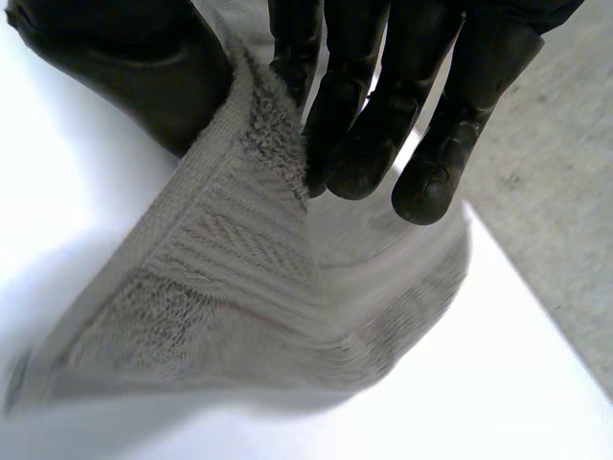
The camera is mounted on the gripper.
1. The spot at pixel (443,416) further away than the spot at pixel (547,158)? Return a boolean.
False
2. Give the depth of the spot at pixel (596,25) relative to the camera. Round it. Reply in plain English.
Somewhere near 0.49 metres.
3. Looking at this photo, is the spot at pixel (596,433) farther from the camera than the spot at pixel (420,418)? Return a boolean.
True
